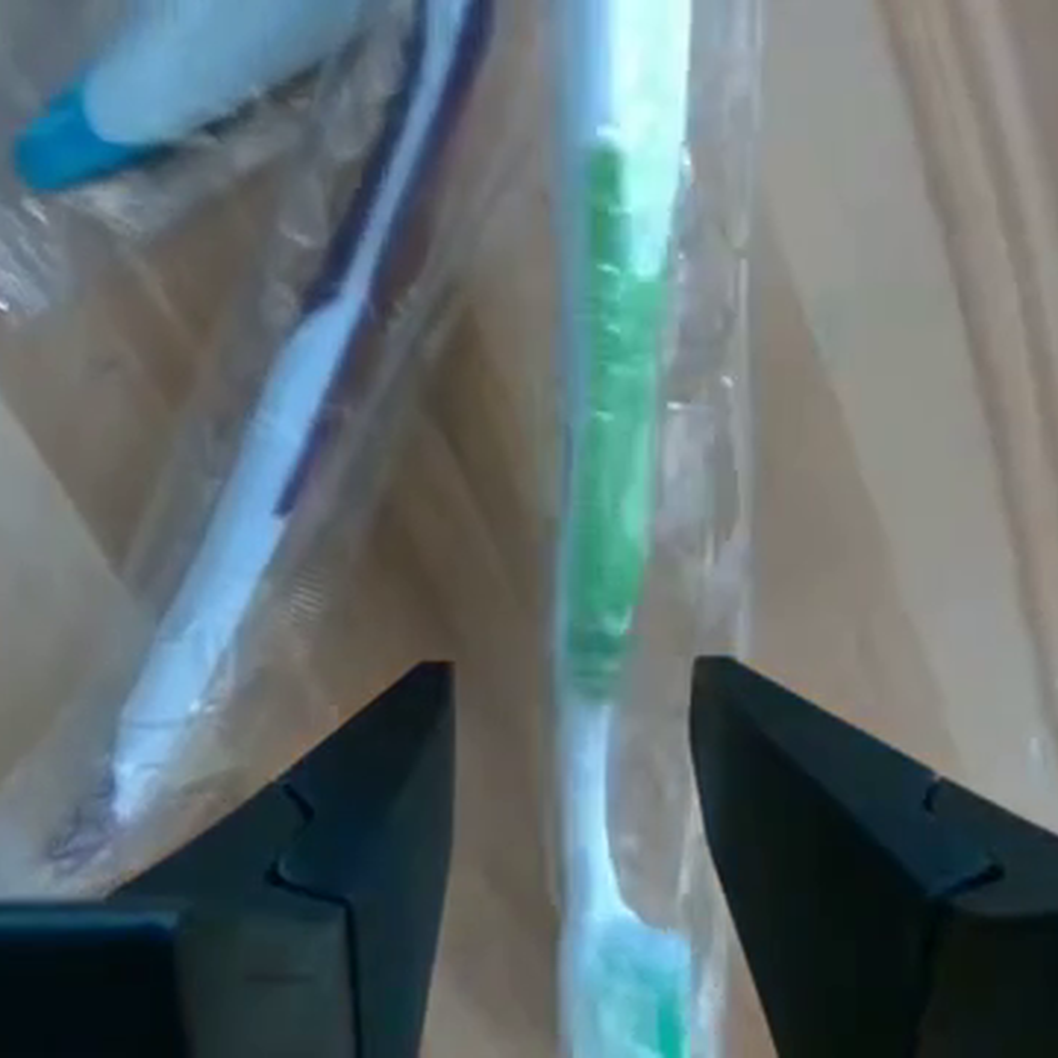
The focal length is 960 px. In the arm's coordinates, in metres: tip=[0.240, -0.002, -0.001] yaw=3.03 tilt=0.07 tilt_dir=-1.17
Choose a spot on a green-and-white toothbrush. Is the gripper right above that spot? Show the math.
Green-and-white toothbrush: at (633, 327)
Where the gripper would land: (589, 672)
Gap right in the image ≈ 0.003 m
Gap up in the image ≈ 0.041 m
Image right, in the arm's axes = (cos(yaw), sin(yaw)) = (cos(3.03), sin(3.03)) = (-0.994, 0.111)
Image up, in the arm's axes = (-sin(yaw), cos(yaw)) = (-0.111, -0.994)
Move = gap right · image right + gap up · image up = 0.003 · (-0.994, 0.111) + 0.041 · (-0.111, -0.994) = (-0.008, -0.040) m
New position = tip + move = (0.240, -0.002) + (-0.008, -0.040) = (0.232, -0.042) m
Distance to move = √((-0.008)² + (-0.040)²) = 0.041 m
Lined up (within 0.02 m)? 0.041 ≥ 0.02, so no
